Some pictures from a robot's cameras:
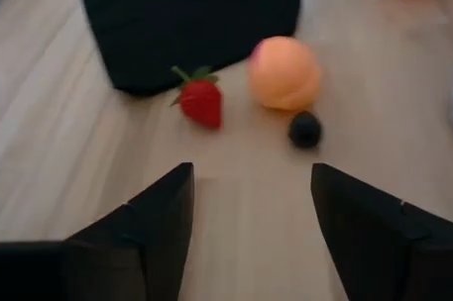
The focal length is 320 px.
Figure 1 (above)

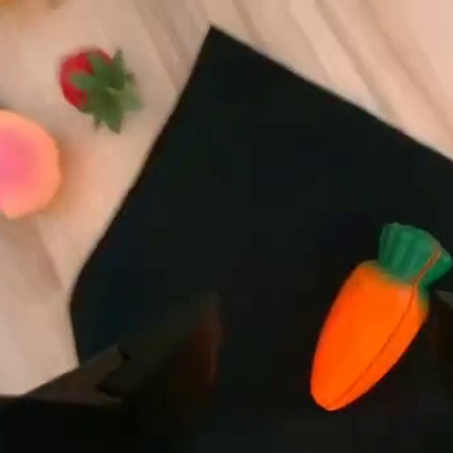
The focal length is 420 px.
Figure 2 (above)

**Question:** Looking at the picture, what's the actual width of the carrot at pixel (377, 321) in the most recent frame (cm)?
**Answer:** About 3.9 centimeters.

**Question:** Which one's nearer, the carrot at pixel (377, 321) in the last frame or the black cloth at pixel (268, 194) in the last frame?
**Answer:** The carrot.

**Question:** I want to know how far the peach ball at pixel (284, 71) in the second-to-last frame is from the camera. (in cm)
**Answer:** About 20.8 centimeters.

